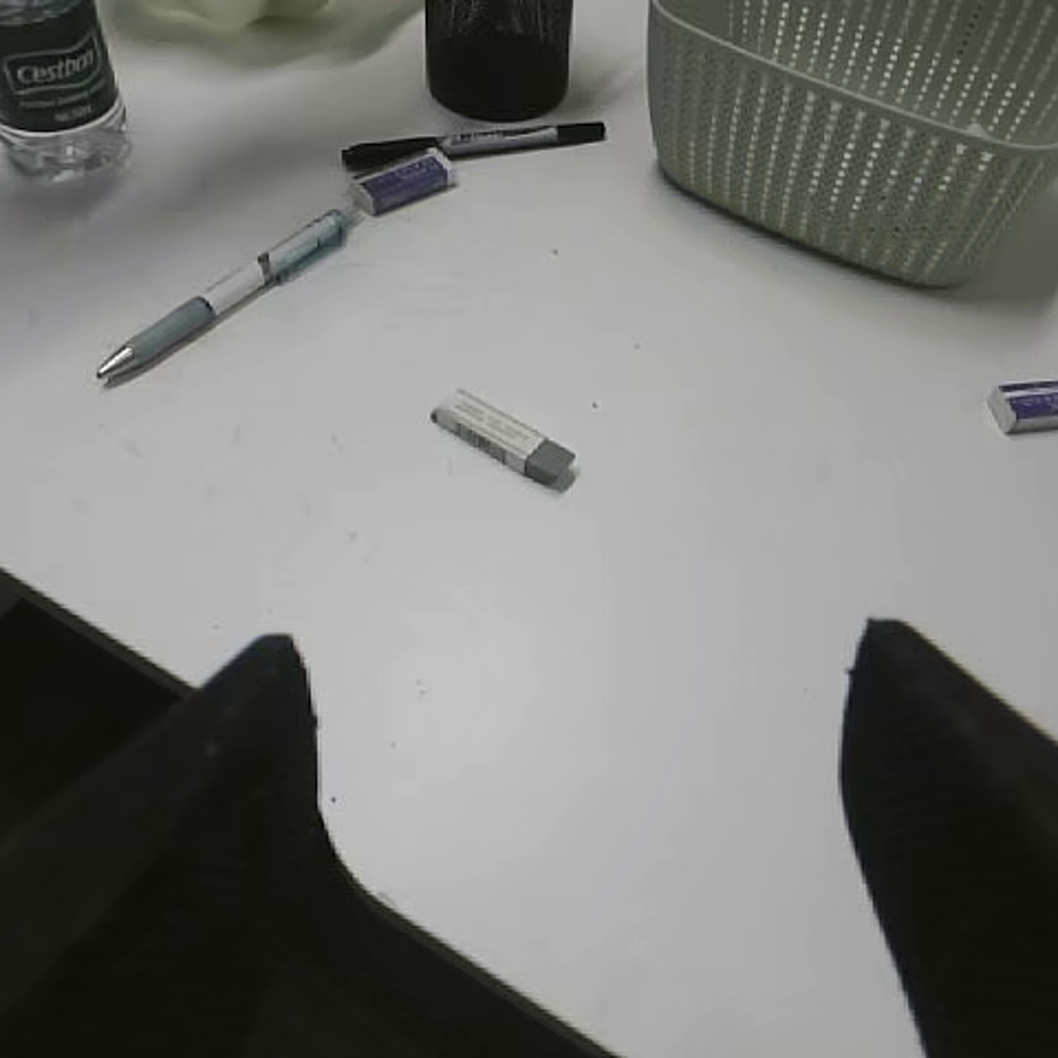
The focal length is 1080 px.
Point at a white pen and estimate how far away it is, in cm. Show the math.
Location: (320, 236)
Opposite edges: (100, 378), (355, 215)
Apparent size = sqrt((355 - 100)^2 + (378 - 215)^2) = 303 px
Physical size: about 13.9 cm
Distance from the camera = focal length * physical size / apparent size = 1080 * 13.9 / 303 = 49.5 cm
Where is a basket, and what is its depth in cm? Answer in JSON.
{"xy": [873, 131], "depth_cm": 45.1}
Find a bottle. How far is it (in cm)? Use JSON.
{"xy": [36, 54], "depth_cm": 45.5}
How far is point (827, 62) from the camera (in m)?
0.588
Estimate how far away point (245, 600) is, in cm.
37.8
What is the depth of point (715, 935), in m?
0.321
